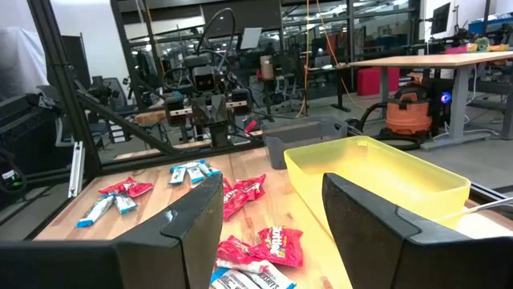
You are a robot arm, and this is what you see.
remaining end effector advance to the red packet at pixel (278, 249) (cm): 17.0
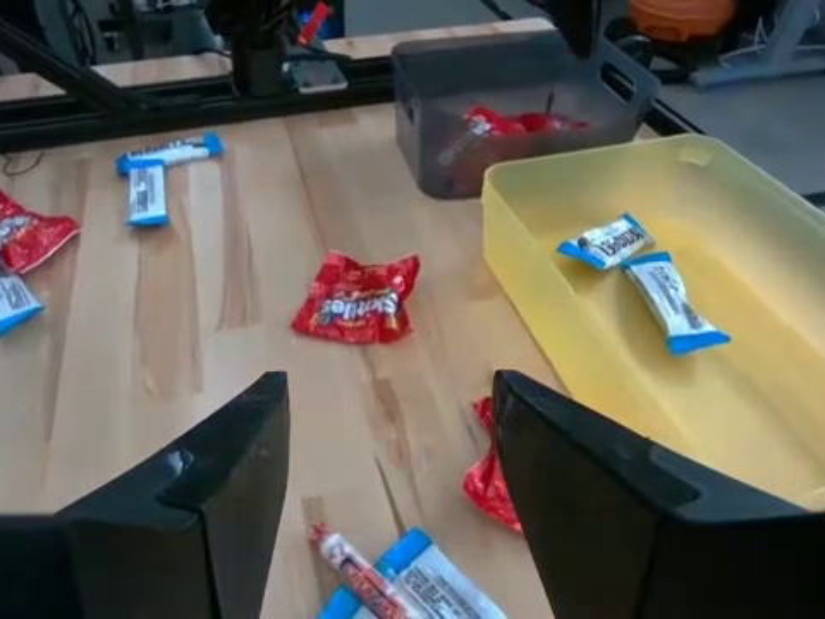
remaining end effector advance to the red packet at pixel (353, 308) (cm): 24.7
